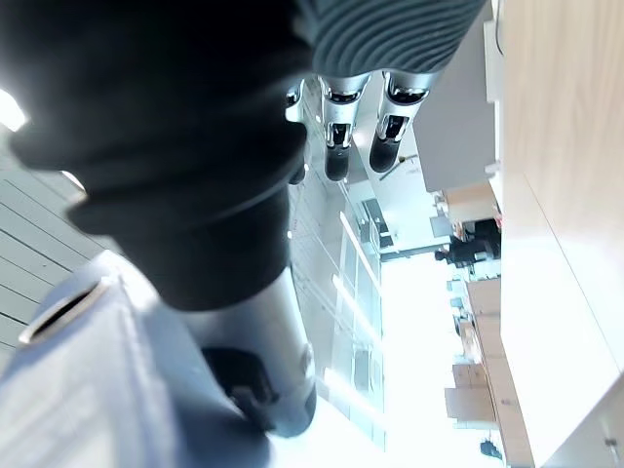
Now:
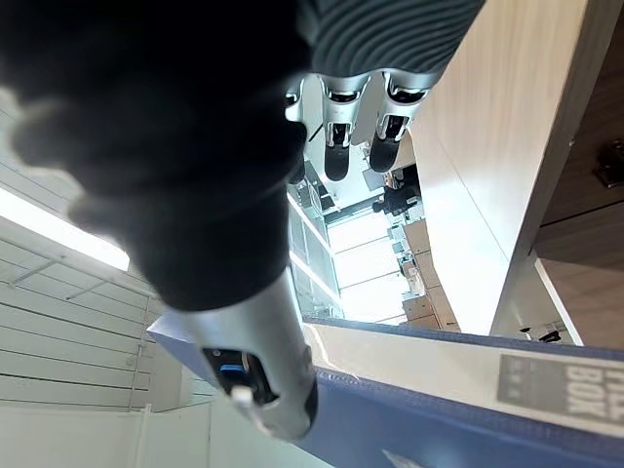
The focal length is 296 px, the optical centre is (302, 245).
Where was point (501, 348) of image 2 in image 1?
out of view
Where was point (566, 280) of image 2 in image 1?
out of view
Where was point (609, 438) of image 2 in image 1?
out of view
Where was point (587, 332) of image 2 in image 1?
out of view
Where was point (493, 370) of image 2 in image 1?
out of view
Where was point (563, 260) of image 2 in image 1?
out of view
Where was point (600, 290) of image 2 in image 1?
out of view
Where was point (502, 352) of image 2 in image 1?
out of view
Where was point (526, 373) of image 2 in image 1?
out of view
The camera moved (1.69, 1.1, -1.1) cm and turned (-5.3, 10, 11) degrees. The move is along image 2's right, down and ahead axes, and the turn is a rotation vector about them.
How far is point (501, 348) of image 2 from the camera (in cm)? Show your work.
In image 1: out of view, so can't triangulate
Depth by eye ≈ 10.6 cm
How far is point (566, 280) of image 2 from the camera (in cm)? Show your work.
In image 1: out of view, so can't triangulate
Depth by eye ≈ 30.4 cm
